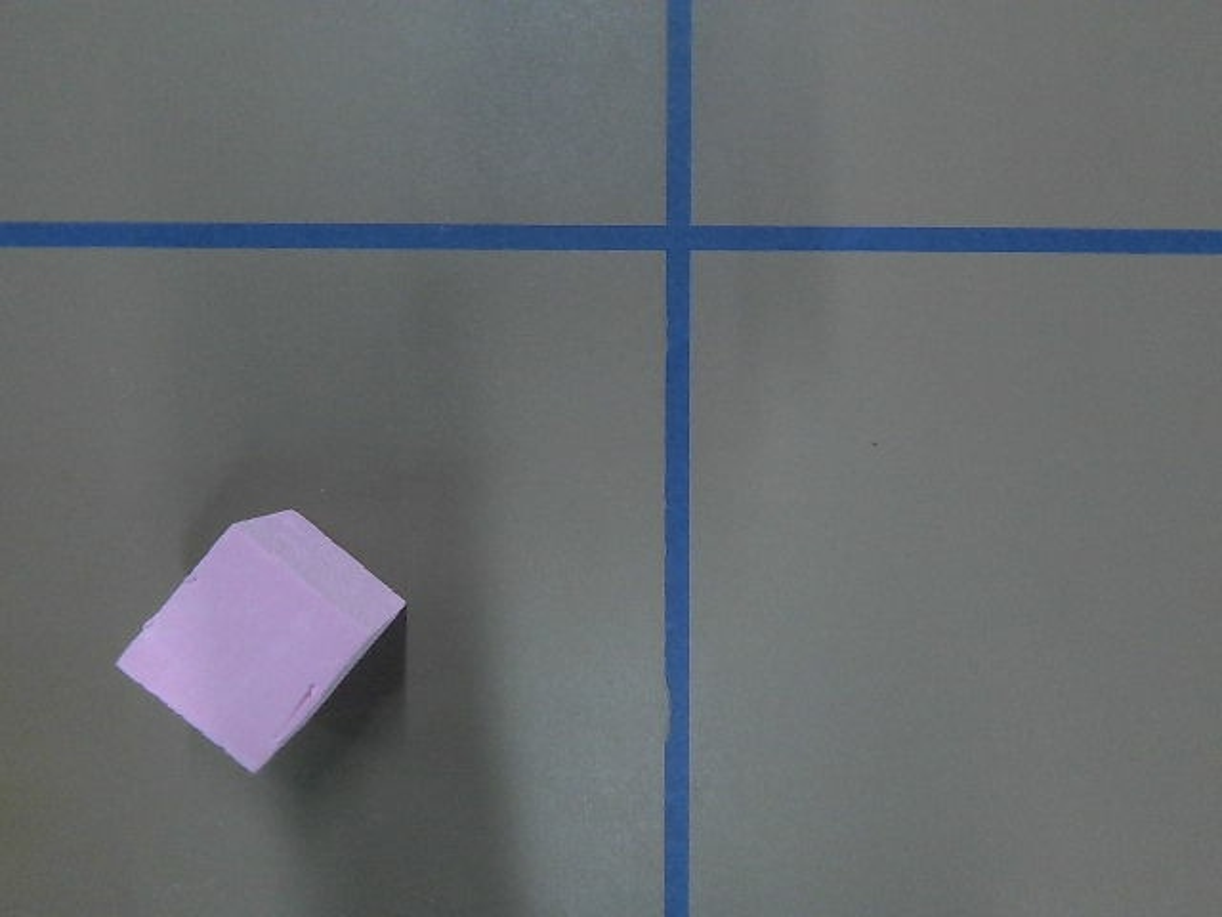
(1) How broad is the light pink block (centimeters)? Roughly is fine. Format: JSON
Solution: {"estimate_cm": 8}
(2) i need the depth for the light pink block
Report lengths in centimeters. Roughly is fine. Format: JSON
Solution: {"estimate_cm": 29}
